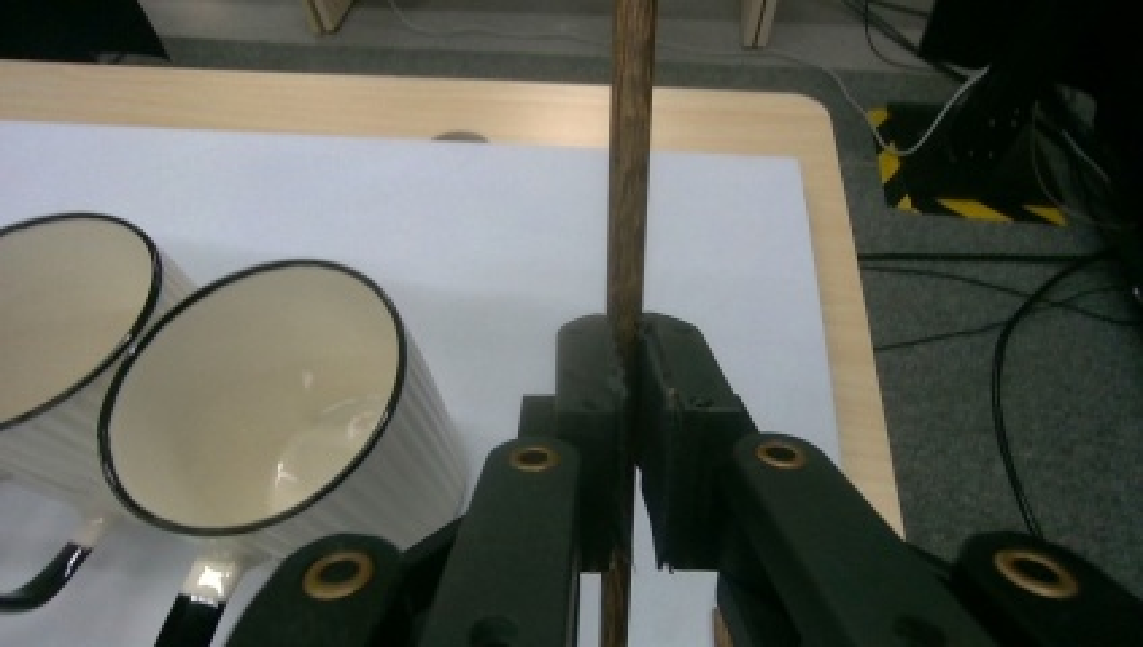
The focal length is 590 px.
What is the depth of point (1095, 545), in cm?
85.6
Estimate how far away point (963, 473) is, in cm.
91.7
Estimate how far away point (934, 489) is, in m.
0.904
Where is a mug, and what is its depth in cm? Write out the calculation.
Pixel: (90, 276)
Edge pixels: (95, 214), (95, 543)
Apparent span = 543 - 214 = 329 px
Actual span: about 12.1 cm
Depth = focal length * actual span / apparent span = 590 * 12.1 / 329 = 21.7 cm
